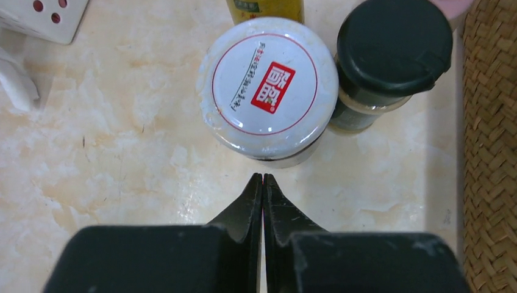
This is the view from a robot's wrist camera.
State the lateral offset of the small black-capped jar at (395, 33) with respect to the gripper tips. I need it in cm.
4.9 centimeters to the right

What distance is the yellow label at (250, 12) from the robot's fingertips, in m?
0.086 meters

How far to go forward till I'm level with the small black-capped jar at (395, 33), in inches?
0.5 inches

